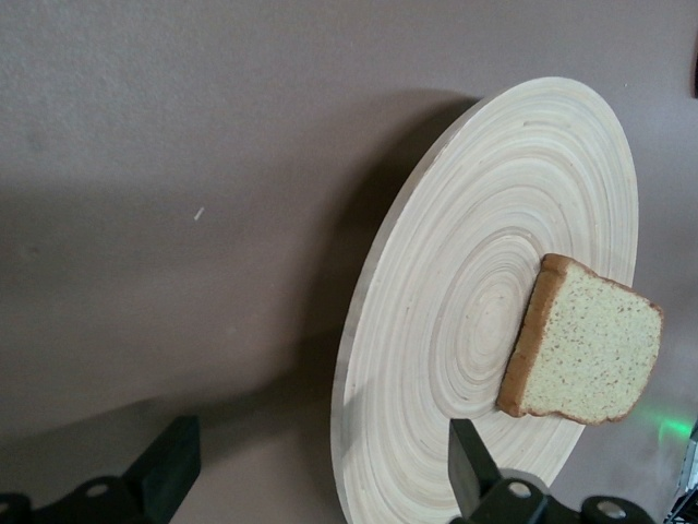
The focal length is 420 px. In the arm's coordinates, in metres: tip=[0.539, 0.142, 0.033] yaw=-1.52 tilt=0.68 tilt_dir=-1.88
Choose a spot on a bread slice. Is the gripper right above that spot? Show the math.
Bread slice: at (580, 366)
Going straight down, the gripper lands at: (279, 383)
Offset right in the image ≈ 0.221 m
Offset up in the image ≈ -0.056 m, ignoring height (the point only appears above the landing spot because of the viewpoint)
Image right, in the arm's axes = (cos(yaw), sin(yaw)) = (cos(-1.52), sin(-1.52)) = (0.051, -0.999)
Image up, in the arm's axes = (-sin(yaw), cos(yaw)) = (0.999, 0.051)
Move = offset right * image right + offset up * image up = 0.221 * (0.051, -0.999) + (-0.056) * (0.999, 0.051) = (-0.045, -0.224) m
Target = tip + move = (0.539, 0.142) + (-0.045, -0.224) = (0.494, -0.082) m
Distance to move = sqrt((-0.045)^2 + (-0.224)^2) = 0.228 m
Lined up (within 0.02 m)? 0.228 >= 0.02, so no
